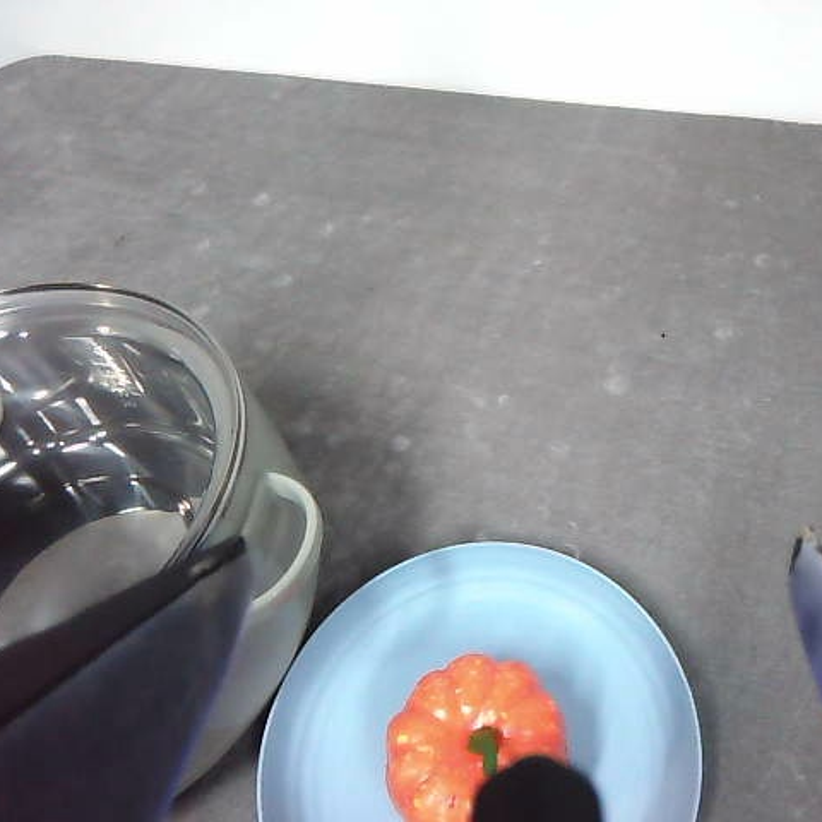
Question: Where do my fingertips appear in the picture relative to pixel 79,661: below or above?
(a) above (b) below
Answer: a

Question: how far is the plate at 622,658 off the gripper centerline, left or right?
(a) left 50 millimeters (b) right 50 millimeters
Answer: b

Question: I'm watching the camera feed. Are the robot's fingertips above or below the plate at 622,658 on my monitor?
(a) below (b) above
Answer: b

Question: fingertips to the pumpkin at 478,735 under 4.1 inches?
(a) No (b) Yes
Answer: a

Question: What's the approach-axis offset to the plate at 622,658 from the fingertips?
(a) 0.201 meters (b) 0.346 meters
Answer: a

